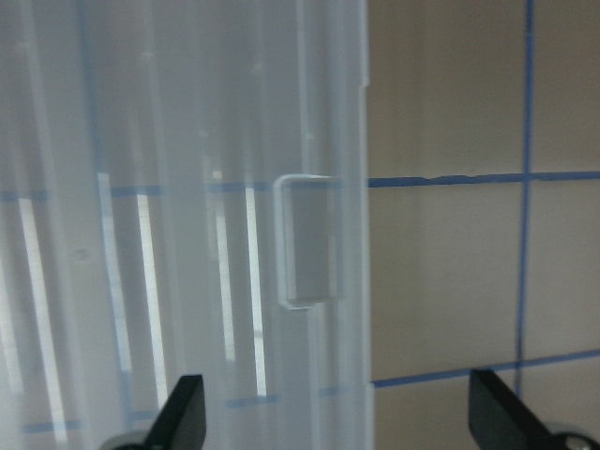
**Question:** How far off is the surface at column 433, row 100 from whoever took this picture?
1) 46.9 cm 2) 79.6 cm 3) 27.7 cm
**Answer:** 1) 46.9 cm

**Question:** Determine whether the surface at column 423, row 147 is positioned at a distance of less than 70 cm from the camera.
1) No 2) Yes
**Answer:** 2) Yes

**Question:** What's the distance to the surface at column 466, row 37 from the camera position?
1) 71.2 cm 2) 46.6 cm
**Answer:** 2) 46.6 cm

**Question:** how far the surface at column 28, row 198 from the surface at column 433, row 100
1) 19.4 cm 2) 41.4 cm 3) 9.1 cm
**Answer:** 2) 41.4 cm

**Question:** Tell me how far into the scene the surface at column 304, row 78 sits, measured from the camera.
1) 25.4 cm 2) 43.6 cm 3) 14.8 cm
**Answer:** 2) 43.6 cm

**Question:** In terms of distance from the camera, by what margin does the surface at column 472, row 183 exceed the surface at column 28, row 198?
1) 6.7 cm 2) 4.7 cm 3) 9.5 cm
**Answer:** 3) 9.5 cm

